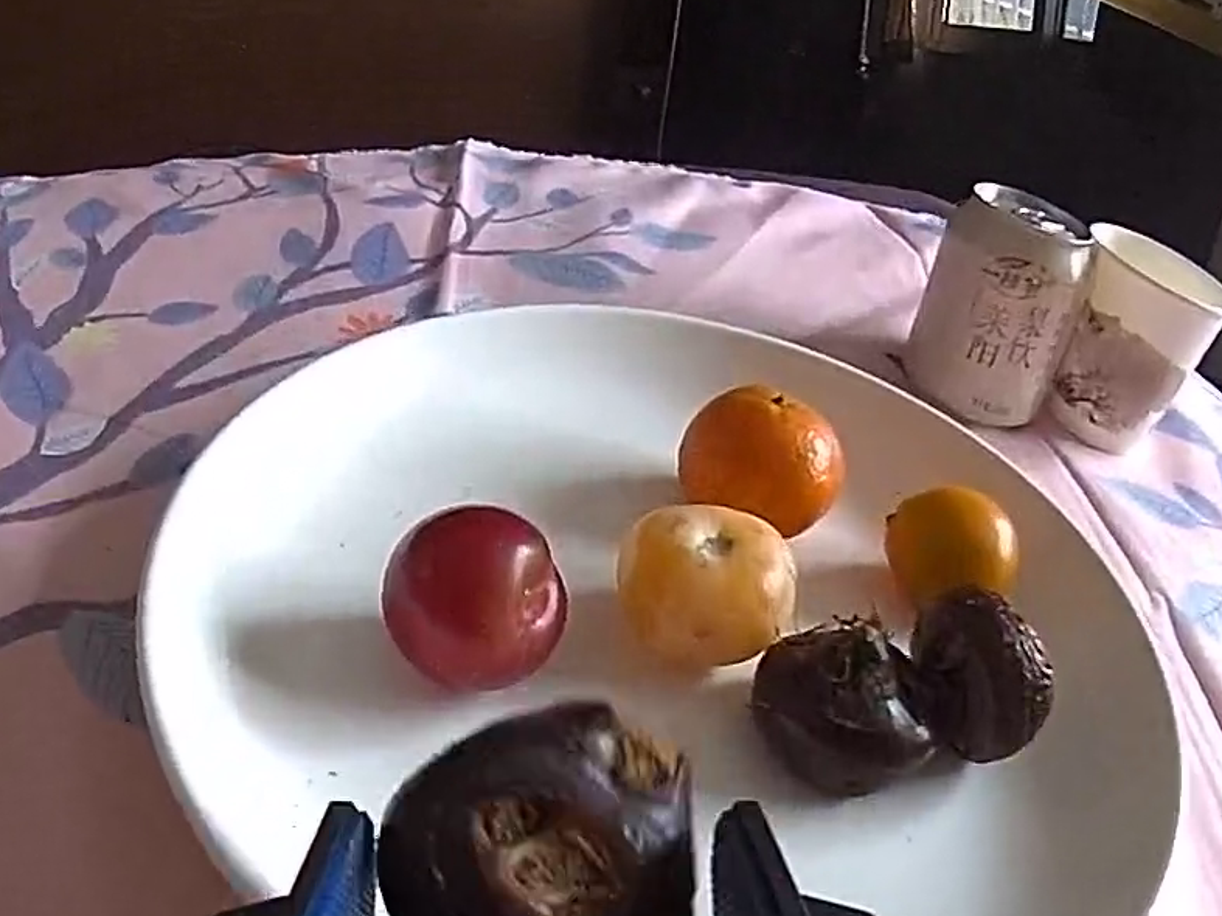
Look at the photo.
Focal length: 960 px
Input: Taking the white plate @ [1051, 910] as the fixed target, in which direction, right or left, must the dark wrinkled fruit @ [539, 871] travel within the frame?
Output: Right
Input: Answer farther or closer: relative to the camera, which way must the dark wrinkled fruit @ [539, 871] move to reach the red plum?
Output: Farther
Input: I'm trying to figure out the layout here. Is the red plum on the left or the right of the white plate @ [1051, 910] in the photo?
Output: Left
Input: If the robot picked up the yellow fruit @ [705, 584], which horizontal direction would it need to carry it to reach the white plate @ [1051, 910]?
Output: Right
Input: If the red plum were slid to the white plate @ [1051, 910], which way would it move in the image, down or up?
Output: Down
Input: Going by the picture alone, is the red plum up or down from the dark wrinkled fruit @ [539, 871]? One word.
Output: Up
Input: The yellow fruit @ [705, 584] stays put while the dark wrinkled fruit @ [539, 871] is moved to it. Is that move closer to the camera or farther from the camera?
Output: Farther
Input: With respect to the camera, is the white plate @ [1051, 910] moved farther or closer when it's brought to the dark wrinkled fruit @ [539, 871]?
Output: Closer
